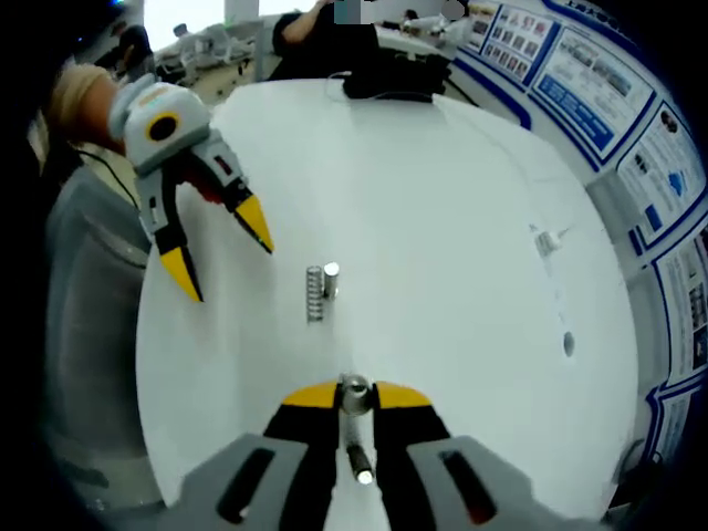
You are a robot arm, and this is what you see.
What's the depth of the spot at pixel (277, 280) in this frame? ~22 centimeters
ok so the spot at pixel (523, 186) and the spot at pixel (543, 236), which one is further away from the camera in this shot The spot at pixel (523, 186)
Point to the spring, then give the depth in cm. (354, 389), 11 centimeters
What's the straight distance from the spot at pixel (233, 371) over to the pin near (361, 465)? ~14 centimeters
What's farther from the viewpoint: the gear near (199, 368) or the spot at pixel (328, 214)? Not in view
